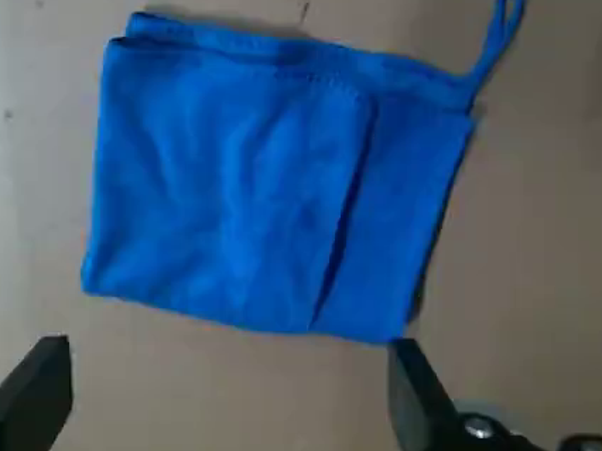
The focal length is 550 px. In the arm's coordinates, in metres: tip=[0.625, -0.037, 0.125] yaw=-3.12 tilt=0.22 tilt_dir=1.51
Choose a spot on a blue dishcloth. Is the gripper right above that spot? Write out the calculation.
Blue dishcloth: pixel (276, 171)
Going straight down, the gripper lands at: (249, 190)
Gap right in the picture ≈ 0.012 m
Gap up in the picture ≈ 0.010 m
Picture right, in the arm's axes = (cos(yaw), sin(yaw)) = (cos(-3.12), sin(-3.12)) = (-1.000, -0.022)
Picture up, in the arm's axes = (-sin(yaw), cos(yaw)) = (0.022, -1.000)
Move = gap right · picture right + gap up · picture up = 0.012 · (-1.000, -0.022) + 0.010 · (0.022, -1.000) = (-0.012, -0.010) m
Goal = tip + move = (0.625, -0.037) + (-0.012, -0.010) = (0.613, -0.047) m
Length of the move = √((-0.012)² + (-0.010)²) = 0.016 m
Lined up (within 0.02 m)? 0.016 < 0.02, so yes
